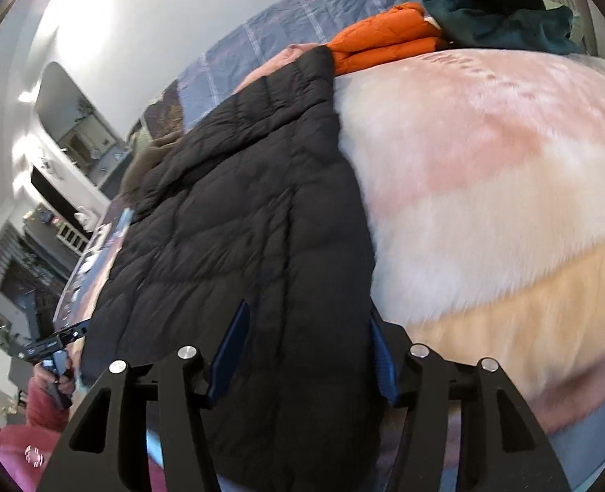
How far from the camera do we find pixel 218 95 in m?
1.08

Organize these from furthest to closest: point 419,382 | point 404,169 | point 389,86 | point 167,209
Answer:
point 167,209 > point 389,86 > point 404,169 > point 419,382

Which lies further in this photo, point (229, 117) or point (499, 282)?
point (229, 117)

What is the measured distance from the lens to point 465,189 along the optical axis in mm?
115

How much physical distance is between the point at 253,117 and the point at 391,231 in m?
0.26

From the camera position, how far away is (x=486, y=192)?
0.10 metres

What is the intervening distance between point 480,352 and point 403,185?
0.11 meters

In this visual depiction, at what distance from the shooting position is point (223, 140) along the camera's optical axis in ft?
0.98

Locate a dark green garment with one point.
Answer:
(499, 16)

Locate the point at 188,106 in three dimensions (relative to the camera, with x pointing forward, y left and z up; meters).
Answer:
(1.149, 0.647, 0.787)

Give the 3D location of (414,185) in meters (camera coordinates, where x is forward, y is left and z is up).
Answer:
(0.143, -0.070, 0.038)

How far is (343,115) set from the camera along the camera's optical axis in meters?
0.23

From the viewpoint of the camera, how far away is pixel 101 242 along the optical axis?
34.65 inches

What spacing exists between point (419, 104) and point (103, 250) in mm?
1068

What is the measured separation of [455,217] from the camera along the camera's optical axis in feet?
0.37

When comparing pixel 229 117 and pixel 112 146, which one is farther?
pixel 112 146

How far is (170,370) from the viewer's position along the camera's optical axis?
6.3cm

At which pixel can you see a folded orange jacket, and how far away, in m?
(381, 40), 0.279 m

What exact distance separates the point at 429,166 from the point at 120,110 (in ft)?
7.53
